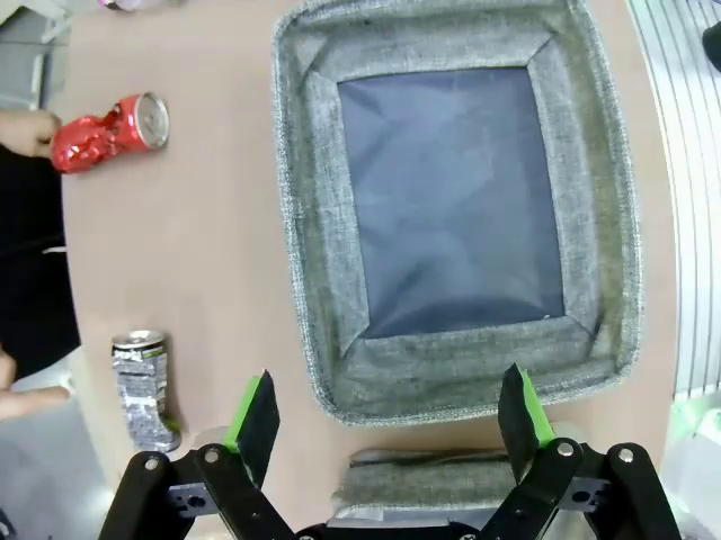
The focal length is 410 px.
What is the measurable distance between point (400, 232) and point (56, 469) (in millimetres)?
1873

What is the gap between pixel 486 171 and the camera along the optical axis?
0.325m

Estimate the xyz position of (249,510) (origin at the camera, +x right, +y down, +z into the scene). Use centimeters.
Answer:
(-2.4, 5.0, 7.5)

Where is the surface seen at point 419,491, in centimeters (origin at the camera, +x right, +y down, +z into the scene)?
(4.4, 17.2, 29.1)

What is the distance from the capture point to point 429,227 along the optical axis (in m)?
0.327

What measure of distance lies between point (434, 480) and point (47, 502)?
2.028 meters

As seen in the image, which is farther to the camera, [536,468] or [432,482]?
[432,482]

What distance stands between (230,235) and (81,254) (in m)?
0.183

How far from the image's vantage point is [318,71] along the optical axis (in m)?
0.310

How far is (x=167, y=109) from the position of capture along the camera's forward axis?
1.167ft

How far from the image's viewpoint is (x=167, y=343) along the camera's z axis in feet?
1.148

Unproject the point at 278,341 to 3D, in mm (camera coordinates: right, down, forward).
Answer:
(-73, 57, 340)

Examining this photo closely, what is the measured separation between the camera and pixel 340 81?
32.4 centimetres

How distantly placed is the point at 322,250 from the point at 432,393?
0.143 meters

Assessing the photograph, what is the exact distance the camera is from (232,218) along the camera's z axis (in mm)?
346

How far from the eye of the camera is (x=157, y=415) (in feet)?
1.145

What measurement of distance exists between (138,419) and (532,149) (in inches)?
17.76

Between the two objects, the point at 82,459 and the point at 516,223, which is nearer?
the point at 516,223

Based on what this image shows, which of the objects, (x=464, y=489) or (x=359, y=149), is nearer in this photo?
(x=464, y=489)

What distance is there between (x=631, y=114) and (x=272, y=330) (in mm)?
395

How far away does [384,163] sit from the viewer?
1.088 feet

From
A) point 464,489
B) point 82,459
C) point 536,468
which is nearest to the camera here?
point 536,468

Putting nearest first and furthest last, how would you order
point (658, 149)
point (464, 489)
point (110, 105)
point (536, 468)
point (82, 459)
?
point (536, 468) < point (464, 489) < point (658, 149) < point (110, 105) < point (82, 459)
